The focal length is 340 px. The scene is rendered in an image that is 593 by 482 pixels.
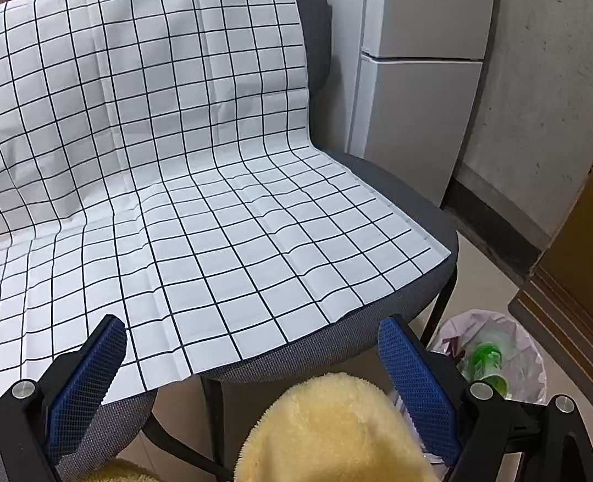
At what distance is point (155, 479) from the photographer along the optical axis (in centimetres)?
29.6

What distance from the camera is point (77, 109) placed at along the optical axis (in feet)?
1.19

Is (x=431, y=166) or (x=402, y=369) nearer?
(x=402, y=369)

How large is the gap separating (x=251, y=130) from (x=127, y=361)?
1.372ft

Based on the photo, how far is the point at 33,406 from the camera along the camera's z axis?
0.184 ft

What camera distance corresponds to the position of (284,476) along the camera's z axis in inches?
10.09

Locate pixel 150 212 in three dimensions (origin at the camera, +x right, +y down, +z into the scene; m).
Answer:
(-0.201, -0.039, 0.438)

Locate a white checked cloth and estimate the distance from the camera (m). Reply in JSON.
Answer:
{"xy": [149, 182], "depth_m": 0.497}

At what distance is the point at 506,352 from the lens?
22.69 inches

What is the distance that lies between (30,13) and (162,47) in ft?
0.68

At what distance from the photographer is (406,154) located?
816mm

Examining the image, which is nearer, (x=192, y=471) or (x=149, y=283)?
(x=149, y=283)

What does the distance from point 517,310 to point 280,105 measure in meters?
0.95

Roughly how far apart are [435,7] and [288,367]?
2.398ft

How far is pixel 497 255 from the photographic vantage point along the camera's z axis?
1086 millimetres

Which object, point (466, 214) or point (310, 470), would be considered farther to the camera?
point (466, 214)

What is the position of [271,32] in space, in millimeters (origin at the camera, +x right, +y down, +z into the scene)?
(-31, -335, 471)

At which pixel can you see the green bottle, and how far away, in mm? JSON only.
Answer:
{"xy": [487, 364], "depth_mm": 528}

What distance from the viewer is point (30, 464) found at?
39 millimetres
